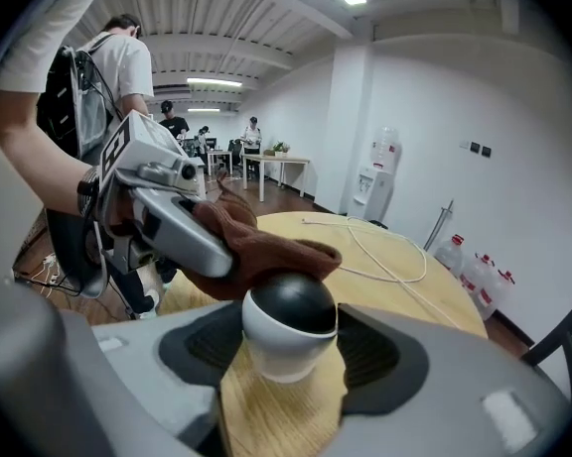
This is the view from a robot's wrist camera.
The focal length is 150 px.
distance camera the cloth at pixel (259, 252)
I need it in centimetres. From the lens, the cloth at pixel (259, 252) is about 9 centimetres away.
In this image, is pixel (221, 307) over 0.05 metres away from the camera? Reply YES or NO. YES
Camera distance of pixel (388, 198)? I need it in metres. From the lens, pixel (388, 198) is about 1.58 metres away.
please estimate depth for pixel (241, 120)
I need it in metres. Measured from the camera, pixel (241, 120) is 4.76 metres away.
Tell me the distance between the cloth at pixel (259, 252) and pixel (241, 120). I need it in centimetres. The actual distance between the cloth at pixel (259, 252) and pixel (241, 120) is close to 638 centimetres.
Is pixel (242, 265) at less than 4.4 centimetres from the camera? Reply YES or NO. NO
